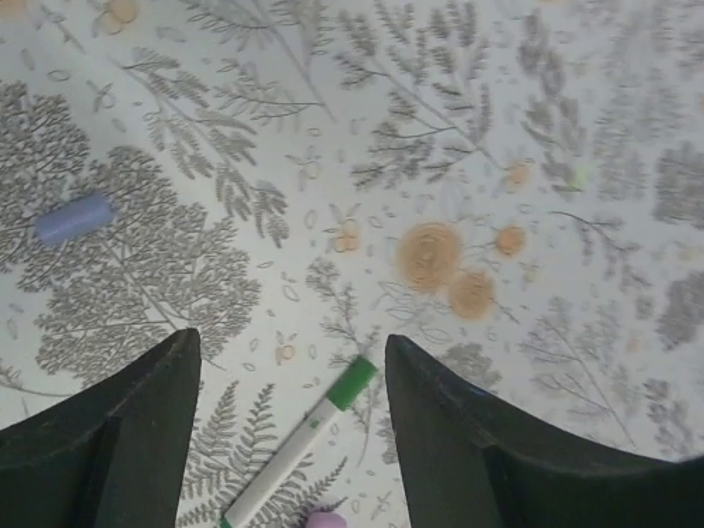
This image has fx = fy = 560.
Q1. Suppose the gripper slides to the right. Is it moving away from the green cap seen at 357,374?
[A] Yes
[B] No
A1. B

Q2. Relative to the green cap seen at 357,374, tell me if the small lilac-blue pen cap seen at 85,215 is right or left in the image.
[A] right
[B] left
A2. B

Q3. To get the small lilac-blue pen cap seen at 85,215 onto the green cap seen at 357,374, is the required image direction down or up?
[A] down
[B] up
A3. A

